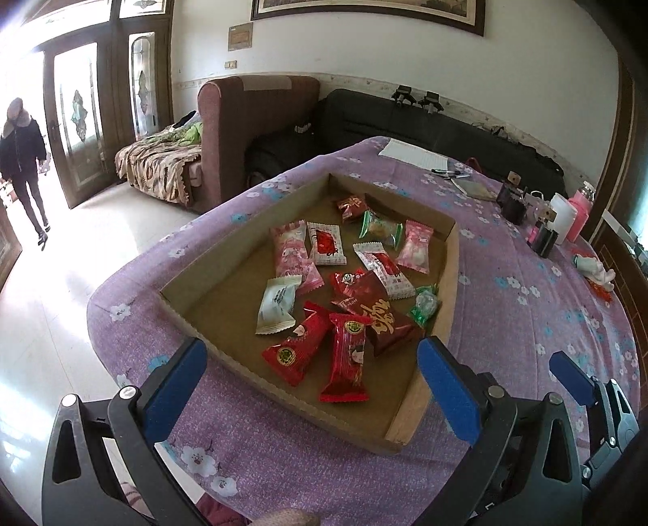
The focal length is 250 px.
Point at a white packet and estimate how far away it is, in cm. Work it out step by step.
Position in the image: (278, 302)
Edges: (261, 302), (293, 306)
Size in pixels = sqrt((293 - 261)^2 + (306 - 302)^2) = 32 px
Actual size: about 2.5 cm
Depth = focal length * actual size / size in pixels = 250 * 2.5 / 32 = 19.5 cm
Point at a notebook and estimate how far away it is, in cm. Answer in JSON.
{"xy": [399, 150], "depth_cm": 61.1}
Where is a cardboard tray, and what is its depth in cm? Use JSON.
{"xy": [214, 296], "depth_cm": 21.1}
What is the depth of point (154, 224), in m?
1.456
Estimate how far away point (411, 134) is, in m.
1.300
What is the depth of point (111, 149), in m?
1.822
